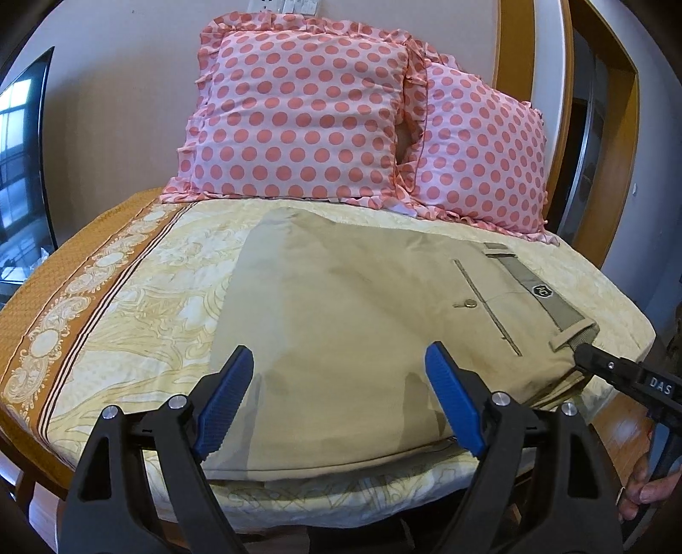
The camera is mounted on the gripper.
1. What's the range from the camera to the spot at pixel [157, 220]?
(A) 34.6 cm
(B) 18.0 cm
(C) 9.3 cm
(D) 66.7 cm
A
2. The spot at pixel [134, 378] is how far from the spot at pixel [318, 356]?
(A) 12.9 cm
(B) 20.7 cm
A
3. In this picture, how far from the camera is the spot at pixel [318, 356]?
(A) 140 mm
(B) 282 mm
A
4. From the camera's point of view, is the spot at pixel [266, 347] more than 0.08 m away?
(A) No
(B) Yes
B
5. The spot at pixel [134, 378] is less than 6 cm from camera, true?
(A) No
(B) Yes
A
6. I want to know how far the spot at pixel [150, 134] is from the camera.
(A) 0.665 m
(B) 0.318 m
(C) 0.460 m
C
